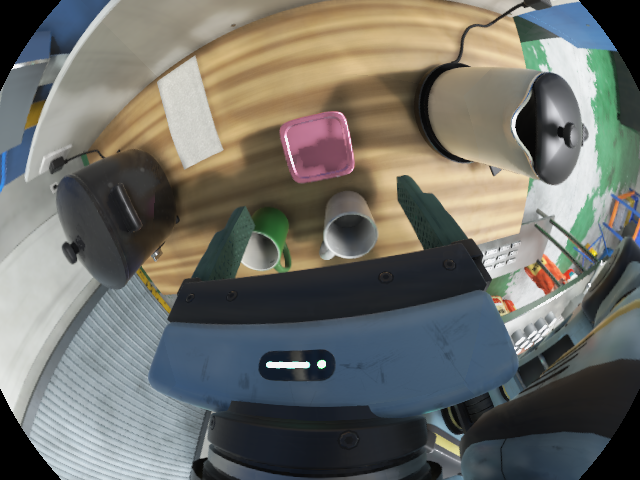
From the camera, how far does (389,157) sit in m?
0.33

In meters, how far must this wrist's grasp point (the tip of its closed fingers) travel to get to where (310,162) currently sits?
0.10

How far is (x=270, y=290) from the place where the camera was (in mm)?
65

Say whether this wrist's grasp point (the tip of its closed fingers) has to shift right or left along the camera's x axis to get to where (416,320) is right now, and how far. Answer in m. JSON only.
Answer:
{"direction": "right", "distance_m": 0.023}

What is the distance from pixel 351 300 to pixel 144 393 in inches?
100.54

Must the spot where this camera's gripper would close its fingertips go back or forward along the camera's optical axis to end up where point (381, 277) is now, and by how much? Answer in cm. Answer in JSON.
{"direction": "back", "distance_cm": 9.1}

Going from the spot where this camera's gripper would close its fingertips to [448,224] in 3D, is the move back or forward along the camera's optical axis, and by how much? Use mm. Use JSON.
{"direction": "back", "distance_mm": 63}

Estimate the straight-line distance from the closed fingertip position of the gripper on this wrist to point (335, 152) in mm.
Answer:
103

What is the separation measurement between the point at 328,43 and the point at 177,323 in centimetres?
37.9

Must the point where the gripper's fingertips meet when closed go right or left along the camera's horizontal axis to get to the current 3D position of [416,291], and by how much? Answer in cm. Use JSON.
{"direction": "right", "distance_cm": 2.6}

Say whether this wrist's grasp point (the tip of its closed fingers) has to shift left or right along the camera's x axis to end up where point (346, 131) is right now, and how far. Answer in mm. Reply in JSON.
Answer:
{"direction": "right", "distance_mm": 28}

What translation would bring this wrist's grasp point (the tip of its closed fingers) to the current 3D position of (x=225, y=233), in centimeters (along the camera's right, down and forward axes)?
(-6.0, 2.4, -2.5)

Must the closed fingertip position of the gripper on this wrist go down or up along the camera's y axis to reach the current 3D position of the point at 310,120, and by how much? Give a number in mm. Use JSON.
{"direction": "up", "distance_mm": 101}

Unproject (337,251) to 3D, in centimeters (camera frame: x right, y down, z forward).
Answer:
(2.7, 1.8, 32.8)

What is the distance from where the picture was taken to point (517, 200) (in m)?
0.34

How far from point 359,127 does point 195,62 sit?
0.32 m

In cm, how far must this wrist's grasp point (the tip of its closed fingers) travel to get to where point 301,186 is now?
22.8

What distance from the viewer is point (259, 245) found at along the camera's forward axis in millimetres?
397

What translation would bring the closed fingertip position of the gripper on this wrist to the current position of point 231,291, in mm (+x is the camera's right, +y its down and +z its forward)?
(-31, 46, -82)

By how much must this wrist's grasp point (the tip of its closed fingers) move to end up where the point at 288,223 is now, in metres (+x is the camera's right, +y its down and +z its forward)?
(-0.060, -0.004, 0.249)
